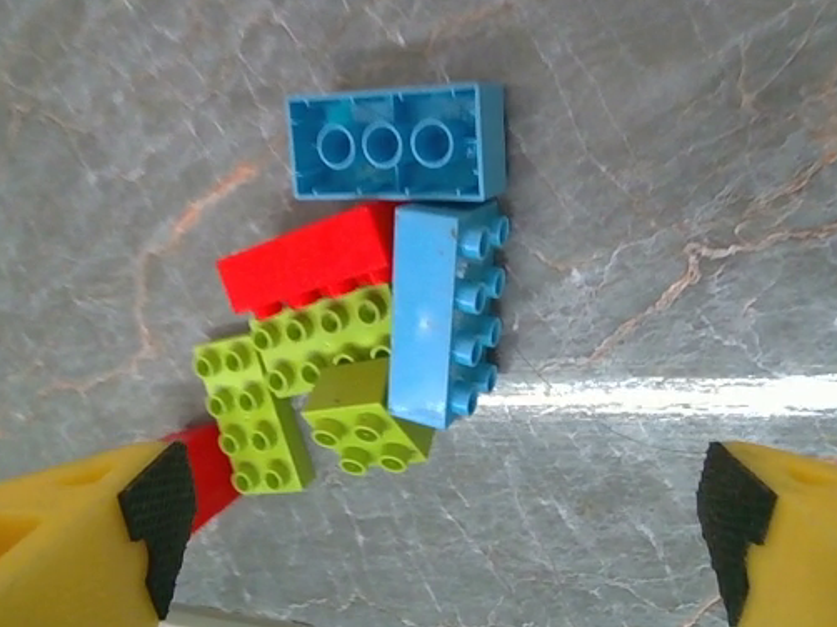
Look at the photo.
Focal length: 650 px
1. From the viewpoint of someone looking back toward the camera, is the red brick @ [300, 274] right of the blue brick @ [442, 316]?
Yes.
2. In image terms, which way, right or left, should the gripper shift to go from the blue brick @ [442, 316] over to the red brick @ [300, 274]?
Left.
